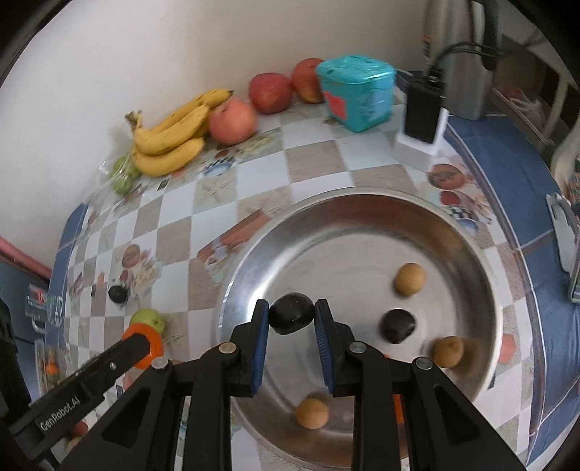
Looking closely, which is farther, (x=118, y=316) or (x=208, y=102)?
(x=208, y=102)

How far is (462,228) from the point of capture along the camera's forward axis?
140mm

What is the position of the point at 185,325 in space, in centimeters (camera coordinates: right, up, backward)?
(-11.3, -8.3, -21.4)

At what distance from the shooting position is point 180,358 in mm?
199

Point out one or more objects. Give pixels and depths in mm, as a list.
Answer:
- dark round fruit [292,313]: 114 mm
- mandarin [156,348]: 135 mm
- steel bowl [363,210]: 186 mm

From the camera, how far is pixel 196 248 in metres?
0.246

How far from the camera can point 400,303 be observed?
0.166 meters

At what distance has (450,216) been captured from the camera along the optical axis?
0.147 metres

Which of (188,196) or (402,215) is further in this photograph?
(188,196)

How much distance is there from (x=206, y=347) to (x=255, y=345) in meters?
0.146

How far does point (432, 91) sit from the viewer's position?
129 millimetres

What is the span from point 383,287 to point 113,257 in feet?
1.327

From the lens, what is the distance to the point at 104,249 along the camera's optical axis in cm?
31.6

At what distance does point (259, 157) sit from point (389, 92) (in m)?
0.190

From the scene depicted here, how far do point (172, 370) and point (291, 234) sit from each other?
0.150 meters

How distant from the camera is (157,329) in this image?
19.6cm

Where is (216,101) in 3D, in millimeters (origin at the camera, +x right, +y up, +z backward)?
(-115, 237, -286)

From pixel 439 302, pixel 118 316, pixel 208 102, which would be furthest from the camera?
pixel 208 102
